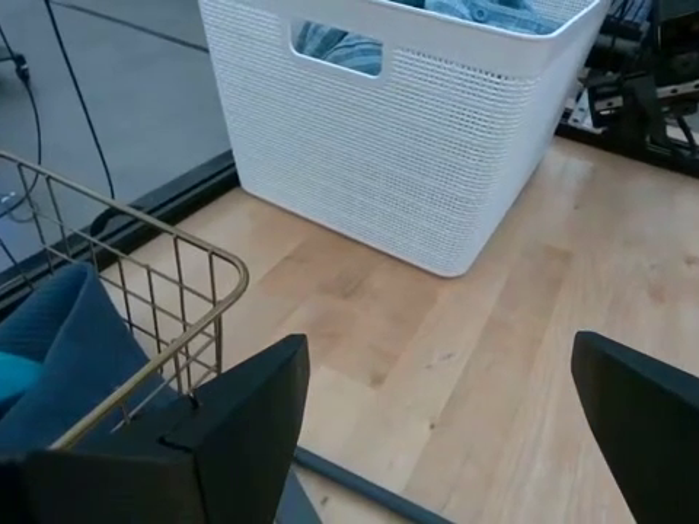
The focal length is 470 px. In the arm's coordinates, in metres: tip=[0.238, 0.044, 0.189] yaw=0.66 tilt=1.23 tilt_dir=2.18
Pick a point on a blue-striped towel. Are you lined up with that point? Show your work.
Blue-striped towel: pixel (329, 44)
Going straight down, the gripper lands: below the picture
Offset right in the picture ≈ -0.062 m
Offset up in the picture ≈ 0.354 m
Picture right, in the arm's axes = (cos(yaw), sin(yaw)) = (cos(0.66), sin(0.66)) = (0.790, 0.613)
Picture up, in the arm's axes = (-sin(yaw), cos(yaw)) = (-0.613, 0.790)
Move = offset right · picture right + offset up · picture up = -0.062 · (0.790, 0.613) + 0.354 · (-0.613, 0.790) = (-0.266, 0.242) m
Target = tip + move = (0.238, 0.044) + (-0.266, 0.242) = (-0.028, 0.286) m
Length of the move = √((-0.266)² + 0.242²) = 0.360 m
Lined up (within 0.02 m)? 0.360 ≥ 0.02, so no
